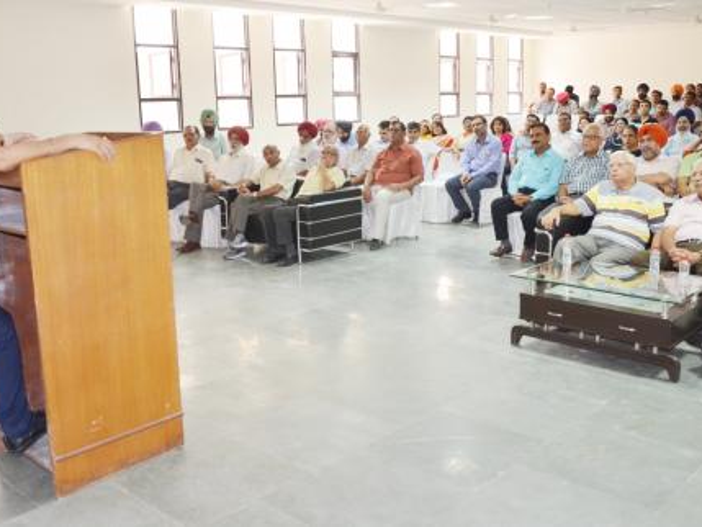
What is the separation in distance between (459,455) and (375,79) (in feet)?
37.1

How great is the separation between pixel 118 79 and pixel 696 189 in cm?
744

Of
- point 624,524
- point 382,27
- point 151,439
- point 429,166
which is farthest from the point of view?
point 382,27

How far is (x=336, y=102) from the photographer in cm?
1308

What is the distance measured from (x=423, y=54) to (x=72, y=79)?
7.21 meters

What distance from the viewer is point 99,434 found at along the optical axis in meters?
2.78

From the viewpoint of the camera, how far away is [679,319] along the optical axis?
3.90 meters

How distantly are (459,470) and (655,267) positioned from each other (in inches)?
81.1

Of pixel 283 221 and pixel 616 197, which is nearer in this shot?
pixel 616 197

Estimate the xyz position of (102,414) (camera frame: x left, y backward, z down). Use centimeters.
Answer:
(89, -277, 54)

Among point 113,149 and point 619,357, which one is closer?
point 113,149

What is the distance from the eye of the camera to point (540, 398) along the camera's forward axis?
361 centimetres

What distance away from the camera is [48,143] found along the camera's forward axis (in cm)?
242

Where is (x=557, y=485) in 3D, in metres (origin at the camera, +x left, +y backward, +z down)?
(-0.73, -2.76, 0.78)

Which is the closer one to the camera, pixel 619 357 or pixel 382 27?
pixel 619 357

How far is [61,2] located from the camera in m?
9.10

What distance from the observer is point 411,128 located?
9757mm

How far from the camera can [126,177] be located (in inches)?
106

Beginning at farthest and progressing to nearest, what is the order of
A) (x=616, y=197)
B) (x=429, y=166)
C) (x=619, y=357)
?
1. (x=429, y=166)
2. (x=616, y=197)
3. (x=619, y=357)

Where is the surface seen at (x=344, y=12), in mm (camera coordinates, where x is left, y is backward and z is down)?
(99, -11703, -3768)

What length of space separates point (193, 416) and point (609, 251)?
111 inches

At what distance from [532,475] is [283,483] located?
90 cm

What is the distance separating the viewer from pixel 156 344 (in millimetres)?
2896
